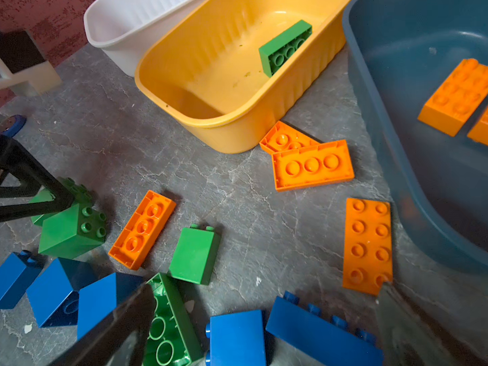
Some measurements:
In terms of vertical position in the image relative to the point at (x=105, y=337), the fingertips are further up.
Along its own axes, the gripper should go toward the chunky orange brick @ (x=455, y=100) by 6.5 inches to the right and 1.9 inches up.
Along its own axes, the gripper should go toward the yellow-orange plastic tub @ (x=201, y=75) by 3.0 inches to the left and 2.1 inches up.
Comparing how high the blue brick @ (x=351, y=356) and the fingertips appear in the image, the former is lower.
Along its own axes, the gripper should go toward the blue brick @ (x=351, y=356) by 2.0 inches to the right and 2.1 inches down.
